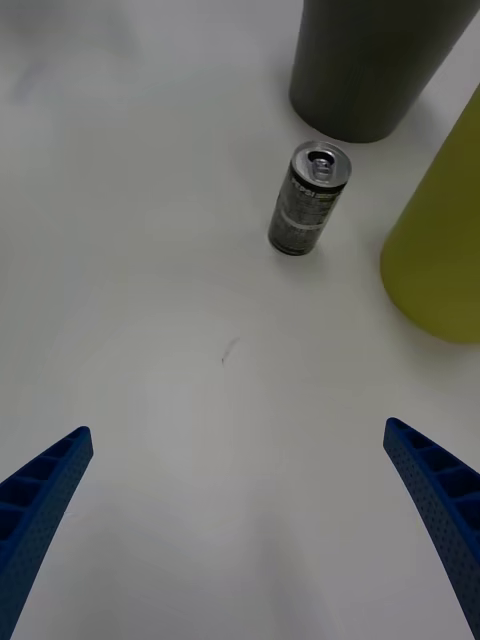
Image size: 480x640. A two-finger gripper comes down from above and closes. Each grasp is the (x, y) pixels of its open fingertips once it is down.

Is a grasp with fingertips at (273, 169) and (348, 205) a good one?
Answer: Yes

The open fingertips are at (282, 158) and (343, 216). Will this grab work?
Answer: Yes

